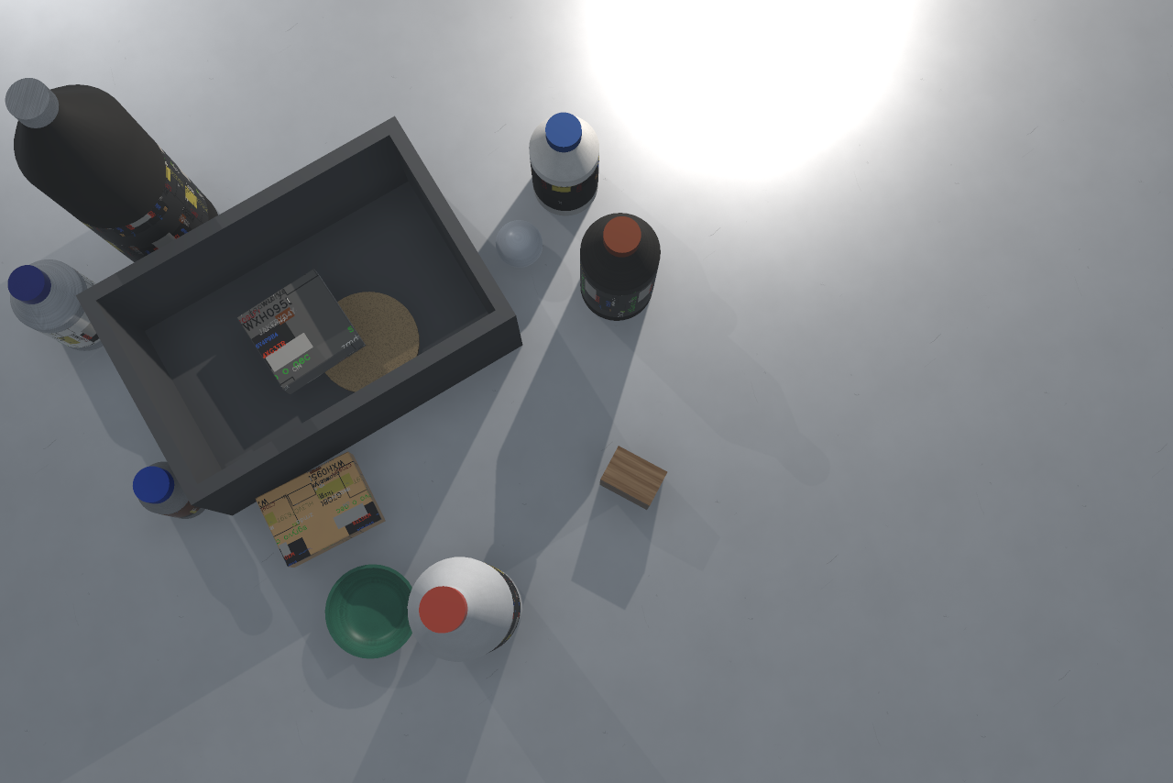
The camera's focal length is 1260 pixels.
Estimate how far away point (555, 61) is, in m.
1.194
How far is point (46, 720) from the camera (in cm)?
109.2
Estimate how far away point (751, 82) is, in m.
1.191
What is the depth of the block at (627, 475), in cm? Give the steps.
Actual size: about 4.7 cm
Edges: (608, 465), (657, 491)
Size in the image = sqrt((657 - 608)^2 + (491 - 465)^2) = 55 px
Distance = focal length * actual size / size in the image = 1260 * 4.7 / 55 = 107.7 cm
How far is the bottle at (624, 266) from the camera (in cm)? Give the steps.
Actual size: about 6.4 cm
Edges: (580, 266), (658, 266)
Size in the image = 658 - 580 = 78 px
Distance = focal length * actual size / size in the image = 1260 * 6.4 / 78 = 103.4 cm
